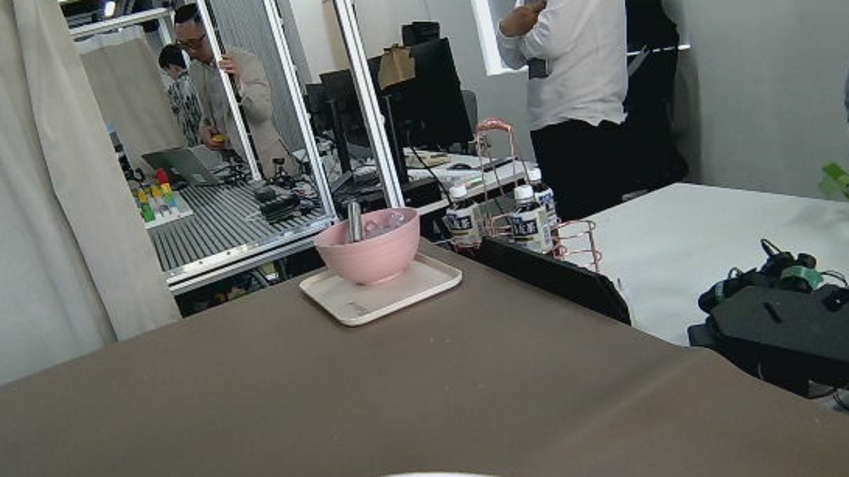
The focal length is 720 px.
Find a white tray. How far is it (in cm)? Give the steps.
Location: (352, 303)
Endpoints: (316, 302), (461, 276)
Size in pixels = √((461 - 316)² + (302 - 276)²) = 147 px
True size ≈ 26.5 cm
Distance from the camera = focal length · true size / size in pixels = 720 · 26.5 / 147 = 129.8 cm
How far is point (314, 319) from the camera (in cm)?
120.5
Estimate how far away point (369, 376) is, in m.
0.94
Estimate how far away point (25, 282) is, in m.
1.84
